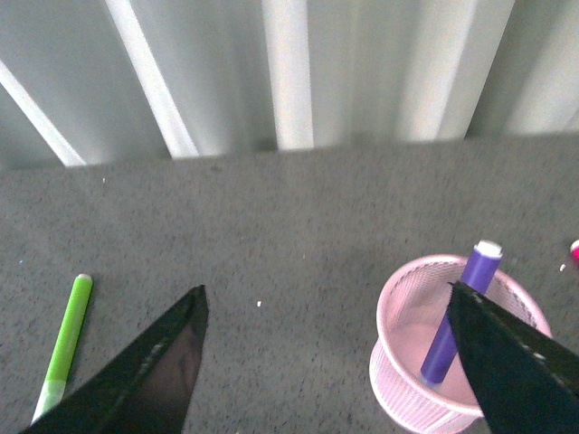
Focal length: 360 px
How far is it from the fingertips to the purple-barrelled marker?
=> 12.6 centimeters
